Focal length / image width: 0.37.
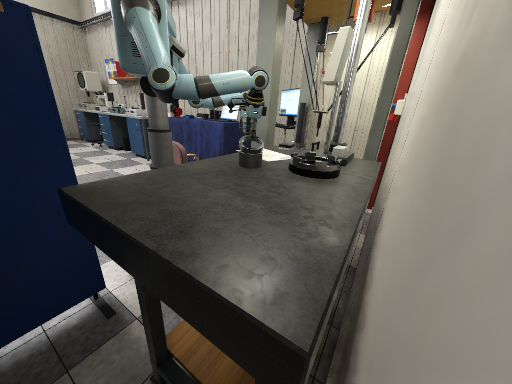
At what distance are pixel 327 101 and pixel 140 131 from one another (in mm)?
3524

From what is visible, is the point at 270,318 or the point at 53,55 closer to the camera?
the point at 270,318

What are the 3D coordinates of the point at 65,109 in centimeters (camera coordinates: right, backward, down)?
(-513.0, -550.9, -222.1)

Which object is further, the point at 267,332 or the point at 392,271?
the point at 267,332

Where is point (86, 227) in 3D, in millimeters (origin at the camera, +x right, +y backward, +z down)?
(-403, -486, 84)

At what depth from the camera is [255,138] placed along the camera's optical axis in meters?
0.88

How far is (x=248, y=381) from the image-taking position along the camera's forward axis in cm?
76.4

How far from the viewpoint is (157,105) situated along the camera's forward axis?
1034 mm

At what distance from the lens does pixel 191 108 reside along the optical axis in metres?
4.10

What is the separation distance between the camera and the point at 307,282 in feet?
0.95

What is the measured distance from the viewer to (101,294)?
1.25 metres

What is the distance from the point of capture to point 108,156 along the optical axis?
4.38 metres

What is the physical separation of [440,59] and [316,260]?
32.3 centimetres

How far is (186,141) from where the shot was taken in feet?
10.24

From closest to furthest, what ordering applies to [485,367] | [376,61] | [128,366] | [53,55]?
[485,367]
[128,366]
[376,61]
[53,55]

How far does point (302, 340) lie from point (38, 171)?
1187mm

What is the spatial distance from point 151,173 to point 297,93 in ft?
6.63

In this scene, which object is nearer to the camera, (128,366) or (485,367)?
(485,367)

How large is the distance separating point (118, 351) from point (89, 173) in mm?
3258

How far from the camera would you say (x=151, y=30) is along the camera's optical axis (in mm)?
684

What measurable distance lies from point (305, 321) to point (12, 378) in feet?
4.56

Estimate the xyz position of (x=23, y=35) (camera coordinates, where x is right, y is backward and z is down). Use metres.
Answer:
(-0.843, -0.742, -0.567)

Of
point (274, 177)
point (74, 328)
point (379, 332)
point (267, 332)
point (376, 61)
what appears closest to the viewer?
point (379, 332)
